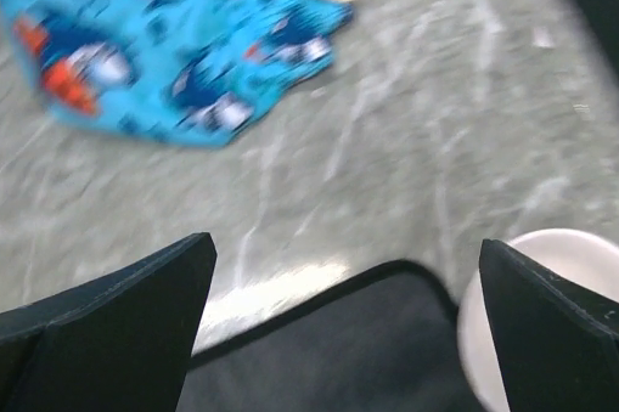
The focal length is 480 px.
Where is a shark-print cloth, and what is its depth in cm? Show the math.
Location: (164, 17)
Opposite edges: (5, 21), (347, 21)
Size in pixels = 347 − 5 = 342 px
Physical size ≈ 22.8 cm
Distance = focal length × physical size / size in pixels = 480 × 22.8 / 342 = 32.0 cm
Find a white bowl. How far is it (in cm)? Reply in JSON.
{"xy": [583, 258], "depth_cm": 27.8}
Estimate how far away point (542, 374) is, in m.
0.10
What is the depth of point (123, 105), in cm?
31.2
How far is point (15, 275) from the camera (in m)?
0.32
